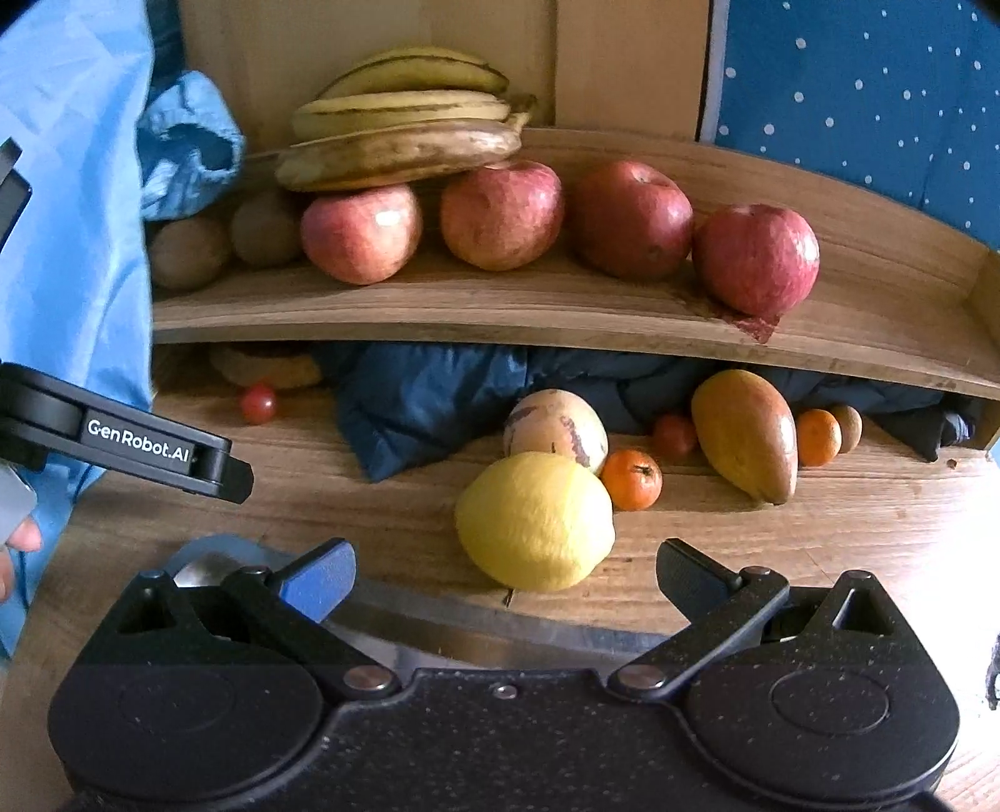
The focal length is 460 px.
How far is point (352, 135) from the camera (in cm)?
18.0
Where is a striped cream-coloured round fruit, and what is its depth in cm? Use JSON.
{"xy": [557, 431], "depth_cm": 20.9}
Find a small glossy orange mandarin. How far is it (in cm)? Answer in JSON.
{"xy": [633, 478], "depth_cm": 21.0}
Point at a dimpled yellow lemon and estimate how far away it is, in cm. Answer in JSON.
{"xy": [535, 522], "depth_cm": 16.7}
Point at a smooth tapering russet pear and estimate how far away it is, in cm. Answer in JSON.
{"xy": [747, 435], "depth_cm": 20.8}
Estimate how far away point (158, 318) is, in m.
0.24
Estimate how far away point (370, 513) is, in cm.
22.4
